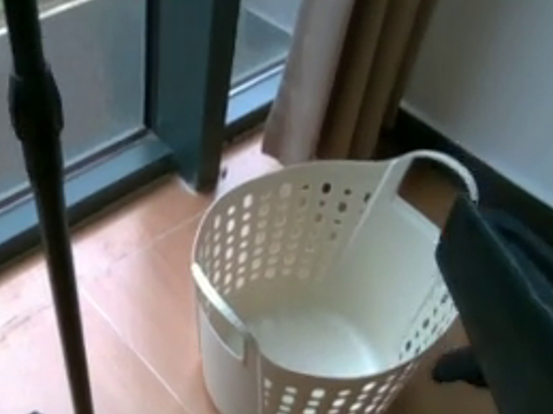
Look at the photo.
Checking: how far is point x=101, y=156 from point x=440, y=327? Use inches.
about 29.6 in

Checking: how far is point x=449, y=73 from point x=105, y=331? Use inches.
about 33.1 in

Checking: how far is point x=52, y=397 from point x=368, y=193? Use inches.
about 24.2 in

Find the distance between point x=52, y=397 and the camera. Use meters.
about 1.106 m

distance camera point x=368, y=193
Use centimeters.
about 114.9 cm

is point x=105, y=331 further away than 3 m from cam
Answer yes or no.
no

